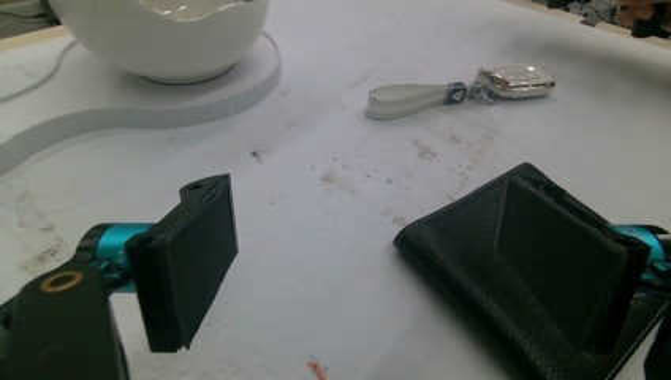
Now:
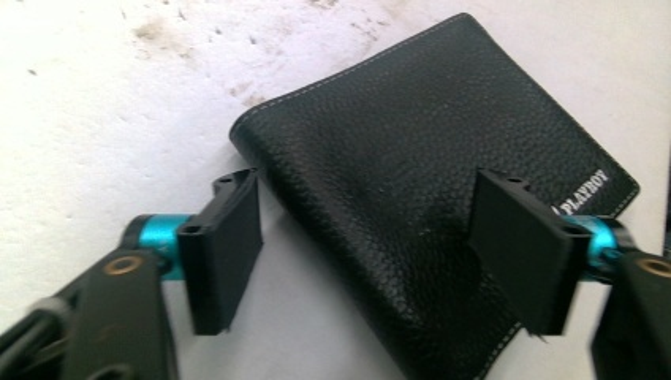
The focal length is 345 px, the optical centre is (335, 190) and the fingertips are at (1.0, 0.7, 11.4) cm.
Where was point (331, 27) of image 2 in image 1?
[437, 171]
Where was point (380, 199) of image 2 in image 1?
[497, 280]
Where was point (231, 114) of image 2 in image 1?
[386, 228]
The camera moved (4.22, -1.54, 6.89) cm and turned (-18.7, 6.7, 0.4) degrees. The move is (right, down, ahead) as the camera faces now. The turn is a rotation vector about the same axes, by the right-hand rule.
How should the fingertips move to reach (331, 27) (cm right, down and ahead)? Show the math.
Same point in image 1: (437, 171)
Lens distortion: small
Without the rotation = (437, 171) rotated by (18.7, -6.7, -0.4) degrees = (399, 53)
Disparity in x = 399 - 331 = 68 px
Pixels from centre = 399 - 335 = 64 px
Depth = (focal length * move right - pixels from centre * move ahead) / disparity = (345 * 4.22 - 64 * 6.89) / 68 = (1455.9 - 440.96) / 68 = 1014.94 / 68 = 14.9 cm
Right of the camera = (x - centre x) * depth / focal length = (331 - 335) * 14.9 / 345 = -0.2 cm
Down from the camera = (y - centre y) * depth / focal length = (27 - 190) * 14.9 / 345 = -7.0 cm
Offset = (right, down, depth) - fingertips = (-0.2, -7.0, 14.9) - (1.0, 0.7, 11.4) = (-1.2, -7.7, 3.5) cm
Between the fingers? no
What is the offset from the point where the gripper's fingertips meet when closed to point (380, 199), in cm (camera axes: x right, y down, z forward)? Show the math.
Same point in image 1: (497, 280)
Lens distortion: small
Without the rotation = (497, 280) rotated by (18.7, -6.7, -0.4) degrees = (446, 163)
Disparity in x = 446 - 380 = 66 px
Pixels from centre = 446 - 335 = 111 px
Depth = (focal length * move right - pixels from centre * move ahead) / disparity = (345 * 4.22 - 111 * 6.89) / 66 = (1455.9 - 764.79) / 66 = 691.11 / 66 = 10.5 cm
Right of the camera = (x - centre x) * depth / focal length = (380 - 335) * 10.5 / 345 = 1.4 cm
Down from the camera = (y - centre y) * depth / focal length = (199 - 190) * 10.5 / 345 = 0.3 cm
Offset = (right, down, depth) - fingertips = (1.4, 0.3, 10.5) - (1.0, 0.7, 11.4) = (0.4, -0.4, -0.9) cm
Between the fingers? yes
